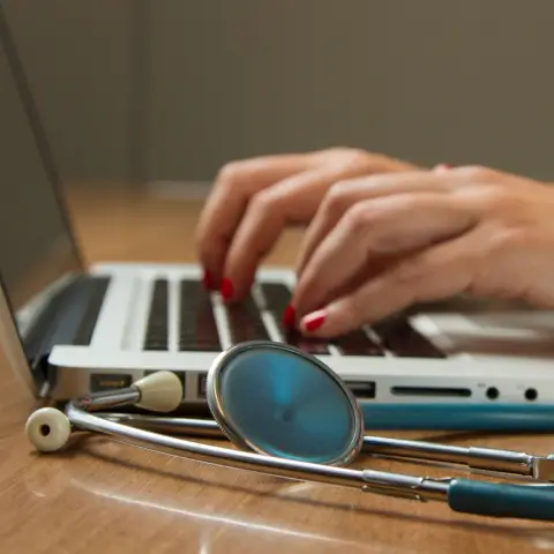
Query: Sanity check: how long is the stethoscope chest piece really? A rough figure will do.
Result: 5 cm.
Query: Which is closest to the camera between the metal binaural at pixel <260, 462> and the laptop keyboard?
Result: The metal binaural.
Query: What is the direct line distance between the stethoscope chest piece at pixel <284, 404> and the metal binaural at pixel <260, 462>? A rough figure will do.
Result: 3 cm.
